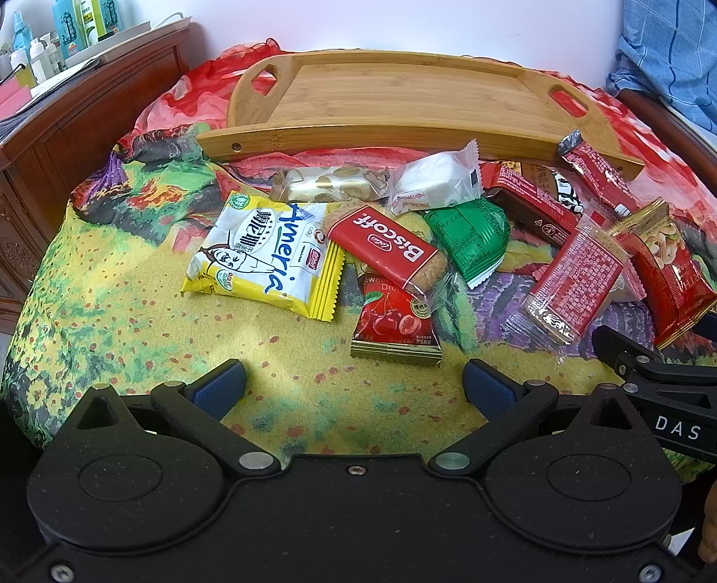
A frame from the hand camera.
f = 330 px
The image puts the spot at 218,413 at a depth of 10.8 cm.
The z-distance from the camera to the spot at 347,263 is 17.4 cm.
Measured from the camera, the spot at 386,316 is 14.6 cm away.
